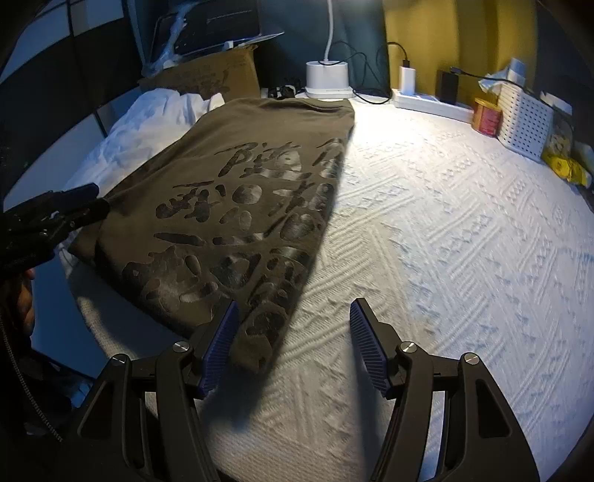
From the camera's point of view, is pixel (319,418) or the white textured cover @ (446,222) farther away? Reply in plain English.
The white textured cover @ (446,222) lies farther out.
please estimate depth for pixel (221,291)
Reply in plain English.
I'd say 12.6 centimeters.
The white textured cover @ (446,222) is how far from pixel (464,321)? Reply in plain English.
approx 8.5 centimeters
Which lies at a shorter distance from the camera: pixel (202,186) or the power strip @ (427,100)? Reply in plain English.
Pixel (202,186), I think.
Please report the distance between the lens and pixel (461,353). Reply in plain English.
Estimated at 9.5 centimeters.
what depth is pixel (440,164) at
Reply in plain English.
Approximately 21.1 centimeters.
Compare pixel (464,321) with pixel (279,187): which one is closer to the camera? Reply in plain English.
Pixel (464,321) sits closer.
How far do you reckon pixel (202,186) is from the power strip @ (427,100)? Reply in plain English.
approx 41.9 centimeters
